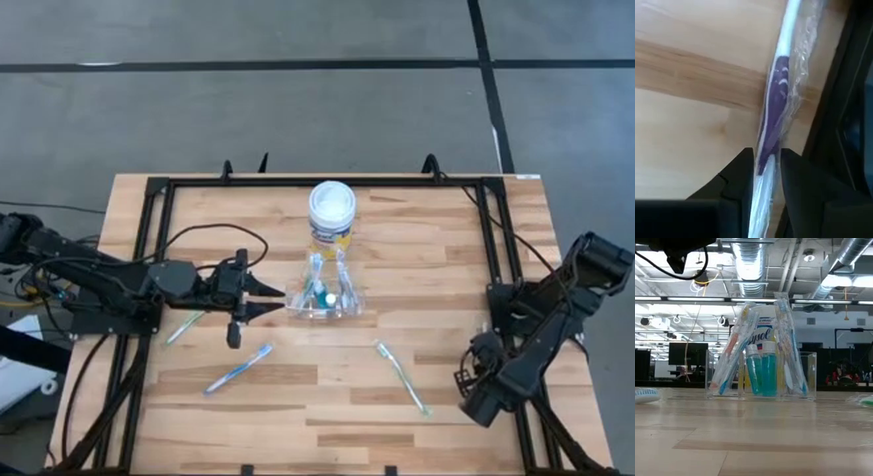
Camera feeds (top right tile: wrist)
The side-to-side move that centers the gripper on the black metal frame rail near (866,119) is 43 millimeters to the right.
